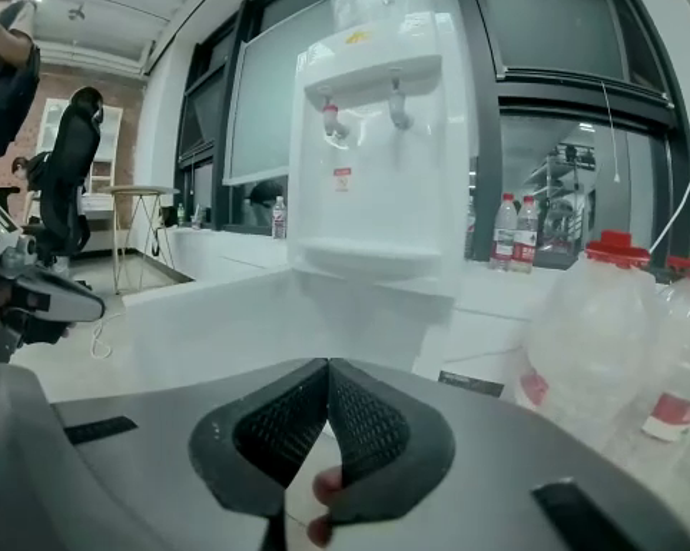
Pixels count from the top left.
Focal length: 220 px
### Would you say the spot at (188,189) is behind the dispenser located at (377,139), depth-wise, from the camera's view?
yes

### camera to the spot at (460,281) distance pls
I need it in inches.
approximately 10.8 inches

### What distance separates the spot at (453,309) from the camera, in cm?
approximately 32.1 centimetres

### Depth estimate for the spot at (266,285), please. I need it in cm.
approximately 36.7 centimetres

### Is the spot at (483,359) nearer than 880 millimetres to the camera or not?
yes

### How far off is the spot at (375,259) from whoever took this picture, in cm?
approximately 29.8 centimetres

